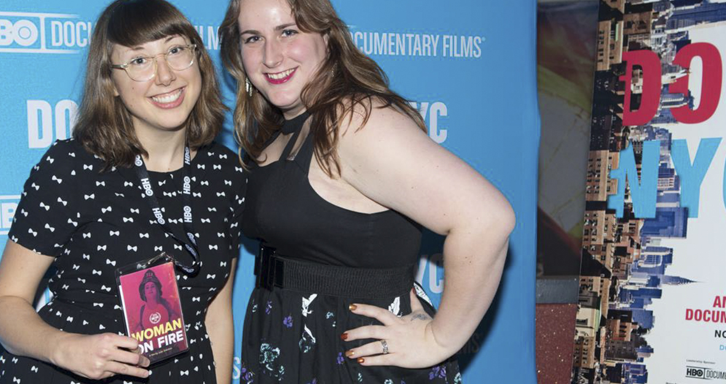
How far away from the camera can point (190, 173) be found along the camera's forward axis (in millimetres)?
1908

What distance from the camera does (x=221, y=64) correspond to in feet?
7.75

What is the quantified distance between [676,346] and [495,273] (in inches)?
53.8

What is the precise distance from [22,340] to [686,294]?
2.24m

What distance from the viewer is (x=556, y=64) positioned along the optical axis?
4760 millimetres

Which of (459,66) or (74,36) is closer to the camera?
(74,36)

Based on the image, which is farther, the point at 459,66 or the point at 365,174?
the point at 459,66

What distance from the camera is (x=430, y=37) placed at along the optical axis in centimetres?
264

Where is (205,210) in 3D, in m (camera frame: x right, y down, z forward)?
(-0.39, 0.05, 1.88)

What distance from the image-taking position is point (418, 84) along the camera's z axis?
263 centimetres

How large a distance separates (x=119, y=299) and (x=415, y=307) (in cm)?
71

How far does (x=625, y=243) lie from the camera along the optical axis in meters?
2.88

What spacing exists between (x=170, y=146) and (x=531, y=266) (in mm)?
1522

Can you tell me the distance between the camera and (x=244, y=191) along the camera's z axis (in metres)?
2.00

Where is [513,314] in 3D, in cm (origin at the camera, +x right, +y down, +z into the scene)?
(57, 46, 285)

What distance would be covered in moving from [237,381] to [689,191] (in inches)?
68.8

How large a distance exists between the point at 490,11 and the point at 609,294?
1172 millimetres

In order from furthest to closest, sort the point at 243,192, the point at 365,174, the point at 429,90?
1. the point at 429,90
2. the point at 243,192
3. the point at 365,174

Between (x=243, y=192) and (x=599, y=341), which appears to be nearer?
(x=243, y=192)

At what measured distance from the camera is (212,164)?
197 cm

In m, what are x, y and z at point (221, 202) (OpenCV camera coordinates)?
(-0.36, 0.03, 1.93)

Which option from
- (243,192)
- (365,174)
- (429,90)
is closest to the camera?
(365,174)

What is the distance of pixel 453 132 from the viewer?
271 cm
